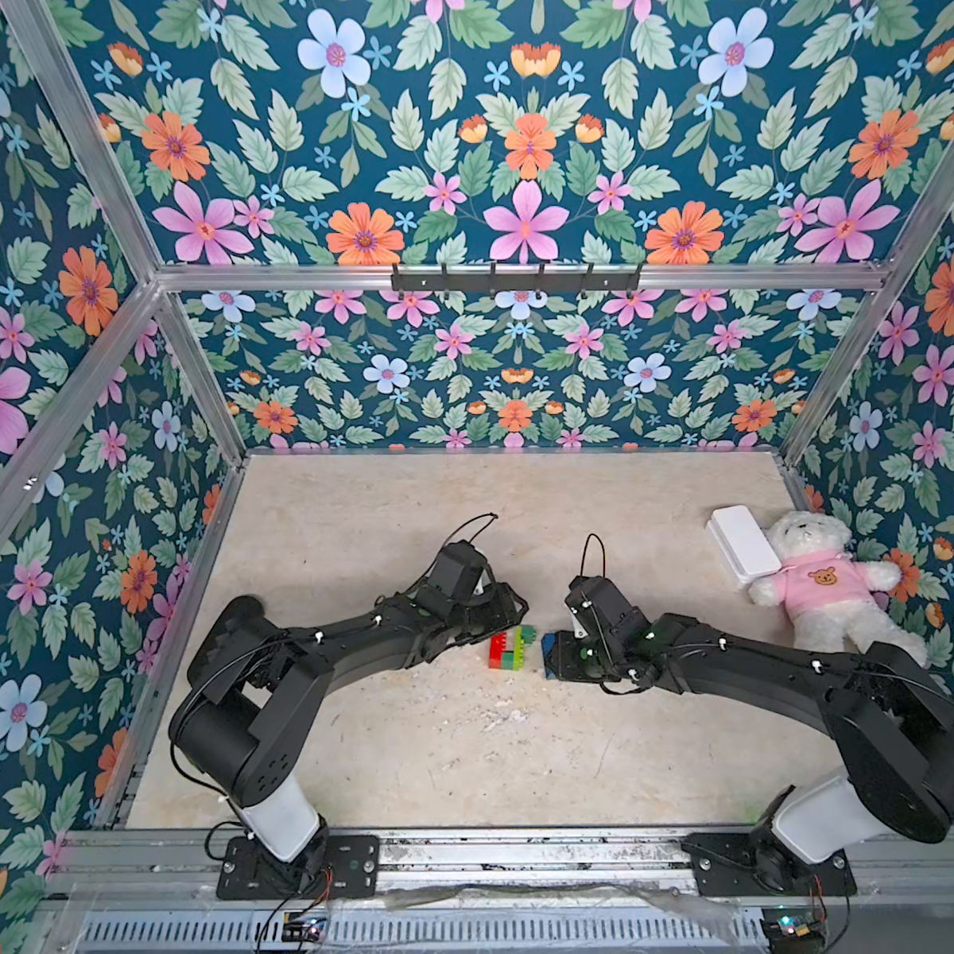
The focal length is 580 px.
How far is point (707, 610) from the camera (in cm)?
100.5
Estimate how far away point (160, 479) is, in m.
1.014
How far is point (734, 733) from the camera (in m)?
0.868
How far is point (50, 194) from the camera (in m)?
0.749
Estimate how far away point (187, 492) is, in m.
1.096
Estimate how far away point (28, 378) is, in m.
0.725
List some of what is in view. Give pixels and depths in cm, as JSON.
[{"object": "white rectangular box", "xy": [742, 544], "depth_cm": 102.5}]
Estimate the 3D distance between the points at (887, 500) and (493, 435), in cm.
72.1
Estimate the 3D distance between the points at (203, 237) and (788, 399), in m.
1.093
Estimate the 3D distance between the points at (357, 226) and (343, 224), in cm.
2.2
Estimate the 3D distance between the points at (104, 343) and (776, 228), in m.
1.013
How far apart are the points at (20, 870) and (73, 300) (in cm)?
72.9
